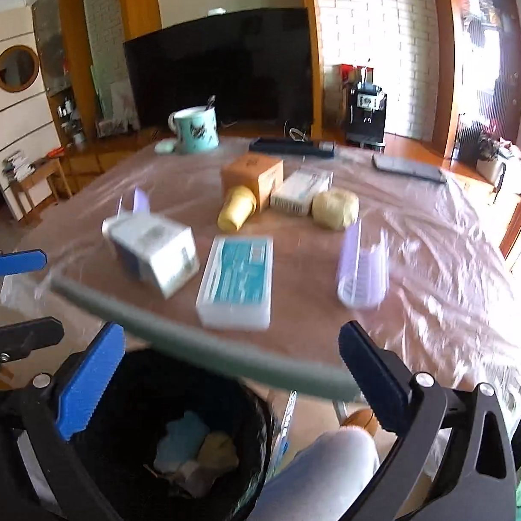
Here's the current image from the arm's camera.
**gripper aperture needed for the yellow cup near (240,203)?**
roughly 3.0 cm

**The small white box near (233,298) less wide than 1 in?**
no

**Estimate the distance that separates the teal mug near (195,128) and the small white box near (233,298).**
roughly 39.1 cm

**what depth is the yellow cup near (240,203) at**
roughly 27.9 cm

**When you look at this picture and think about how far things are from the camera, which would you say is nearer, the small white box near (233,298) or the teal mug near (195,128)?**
the small white box

